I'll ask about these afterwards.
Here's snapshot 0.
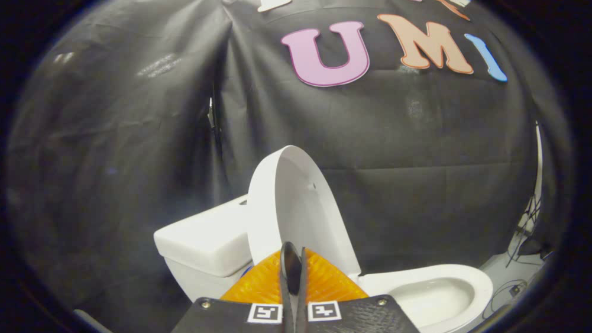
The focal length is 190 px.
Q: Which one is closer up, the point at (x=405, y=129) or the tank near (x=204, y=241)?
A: The tank near (x=204, y=241).
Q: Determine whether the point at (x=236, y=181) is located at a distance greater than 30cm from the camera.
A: Yes.
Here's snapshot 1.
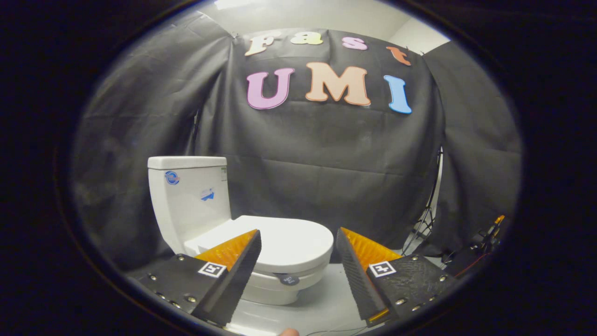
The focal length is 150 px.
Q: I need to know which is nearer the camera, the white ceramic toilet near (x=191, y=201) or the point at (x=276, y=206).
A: The white ceramic toilet near (x=191, y=201).
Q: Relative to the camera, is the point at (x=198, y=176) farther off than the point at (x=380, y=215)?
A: No.
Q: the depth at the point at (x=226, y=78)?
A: 74.0cm.
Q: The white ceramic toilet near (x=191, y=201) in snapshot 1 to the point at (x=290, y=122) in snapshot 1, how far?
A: 62.7cm.
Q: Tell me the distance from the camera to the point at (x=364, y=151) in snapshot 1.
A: 71.7cm.
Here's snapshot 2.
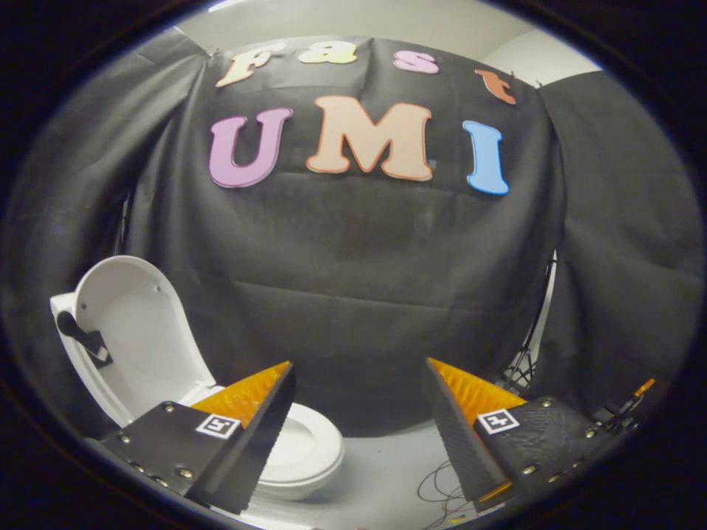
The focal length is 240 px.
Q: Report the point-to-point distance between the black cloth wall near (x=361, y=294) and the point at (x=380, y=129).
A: 55.6cm.
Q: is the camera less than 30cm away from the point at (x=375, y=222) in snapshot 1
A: No.
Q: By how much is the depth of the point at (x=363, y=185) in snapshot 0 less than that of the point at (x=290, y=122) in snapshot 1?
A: 15.7cm.
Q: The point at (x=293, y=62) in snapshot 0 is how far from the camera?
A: 62.4cm.
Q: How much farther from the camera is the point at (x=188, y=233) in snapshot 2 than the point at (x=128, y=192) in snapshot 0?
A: 34.2cm.
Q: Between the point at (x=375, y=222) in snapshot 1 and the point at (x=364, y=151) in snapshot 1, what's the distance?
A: 45.5cm.
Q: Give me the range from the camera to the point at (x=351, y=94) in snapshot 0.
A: 58.5cm.
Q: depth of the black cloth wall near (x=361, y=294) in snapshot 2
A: 65.1cm.
